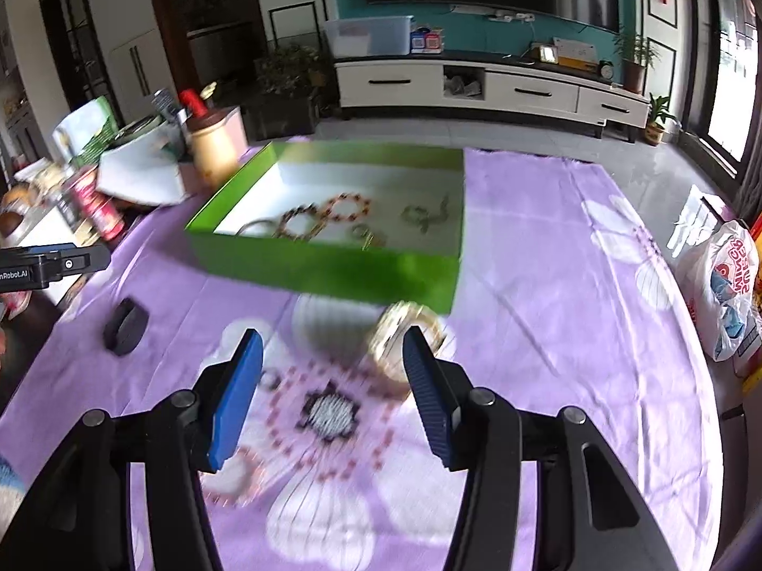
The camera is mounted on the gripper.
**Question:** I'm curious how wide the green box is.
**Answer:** Something like 294 millimeters.

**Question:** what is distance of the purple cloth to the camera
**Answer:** Maybe 259 millimeters.

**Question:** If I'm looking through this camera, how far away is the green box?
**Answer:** Its depth is about 274 millimeters.

